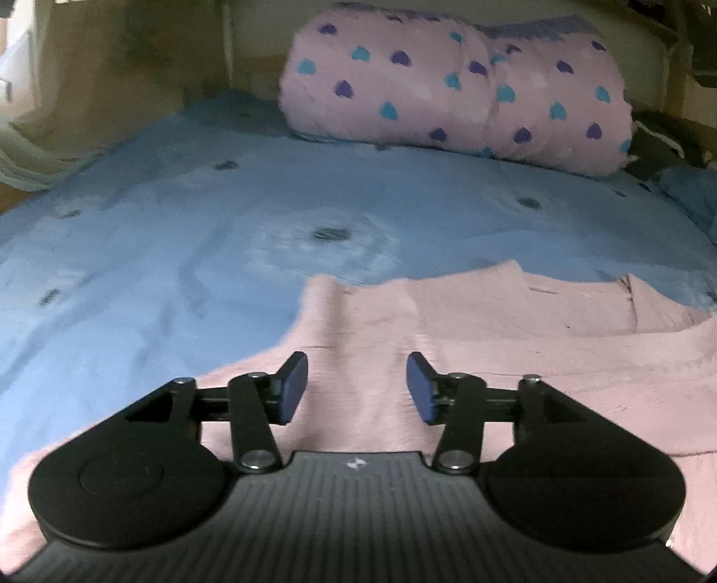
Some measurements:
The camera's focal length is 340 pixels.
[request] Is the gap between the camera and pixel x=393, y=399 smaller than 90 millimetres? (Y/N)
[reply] N
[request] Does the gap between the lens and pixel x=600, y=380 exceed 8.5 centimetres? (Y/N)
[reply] Y
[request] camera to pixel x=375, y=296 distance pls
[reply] Around 29.2 centimetres.
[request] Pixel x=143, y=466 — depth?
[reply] That's 4.9 centimetres.
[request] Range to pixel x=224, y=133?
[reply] 89.9 centimetres, roughly.
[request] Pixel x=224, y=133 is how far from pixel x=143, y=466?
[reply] Close to 104.9 centimetres.
